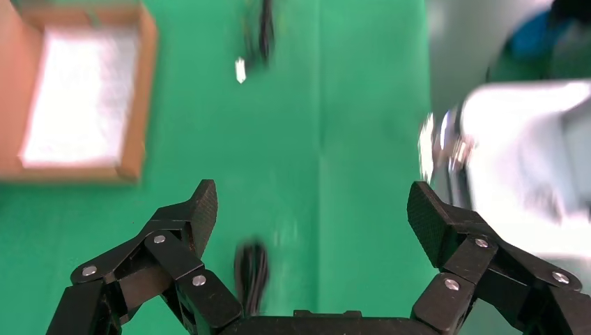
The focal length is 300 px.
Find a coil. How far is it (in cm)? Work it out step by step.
Location: (251, 273)
Endpoints: (234, 278), (267, 278)
Size in the image = 267 - 234 = 33 px
Actual size: about 4.0 cm
Distance = focal length * actual size / size in the image = 300 * 4.0 / 33 = 36.4 cm
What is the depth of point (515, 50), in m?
0.400
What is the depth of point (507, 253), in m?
0.102
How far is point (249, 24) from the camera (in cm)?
43.7
